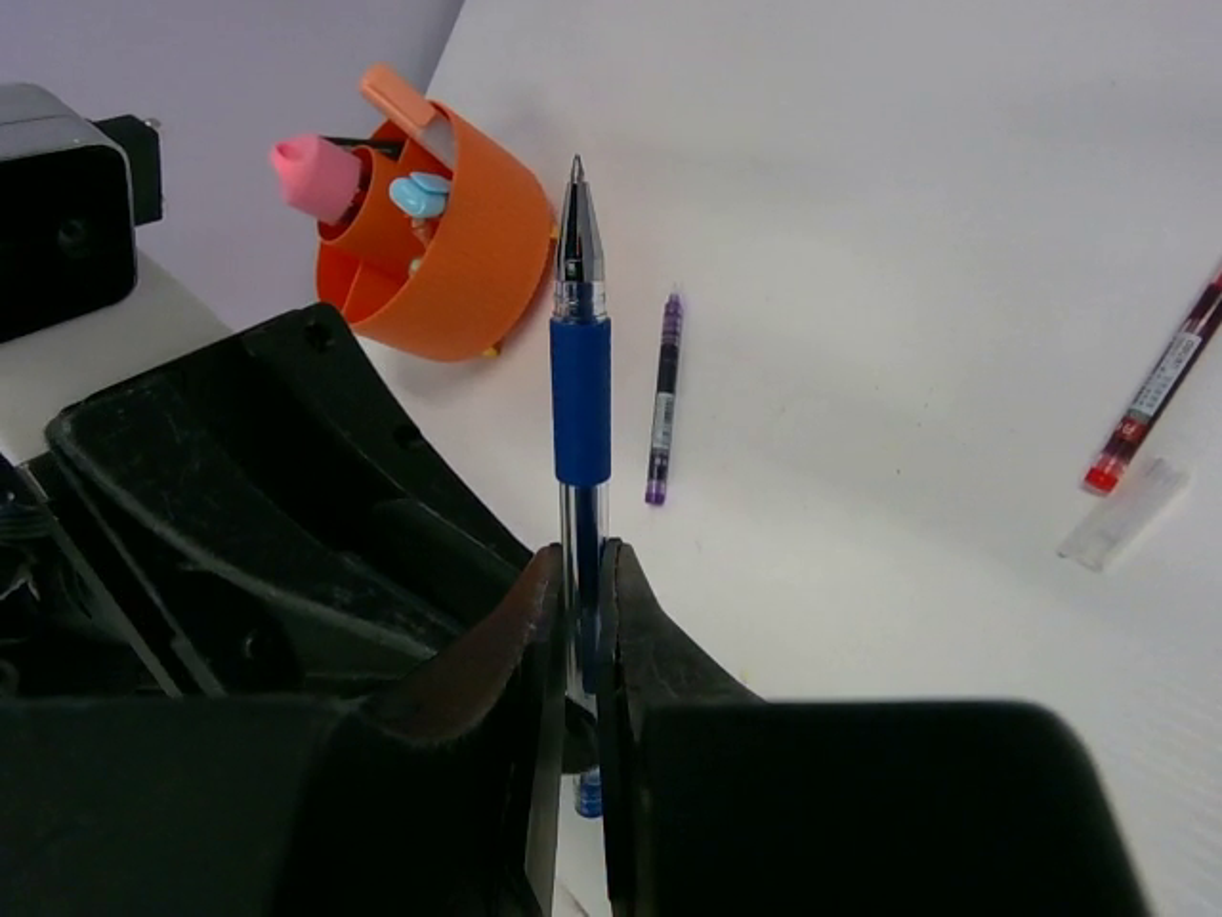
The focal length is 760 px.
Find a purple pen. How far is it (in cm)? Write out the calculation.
Location: (673, 316)
Endpoints: (655, 505), (675, 294)
Size in the image = √((675 − 655)² + (505 − 294)²) = 212 px
Real size ≈ 11.5 cm
Distance from the camera = focal length × real size ÷ size in the image = 760 × 11.5 ÷ 212 = 41.2 cm
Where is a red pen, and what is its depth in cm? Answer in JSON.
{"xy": [1156, 392], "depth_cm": 25.2}
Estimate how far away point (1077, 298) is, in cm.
28.0
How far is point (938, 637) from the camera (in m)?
0.286
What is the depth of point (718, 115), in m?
0.421
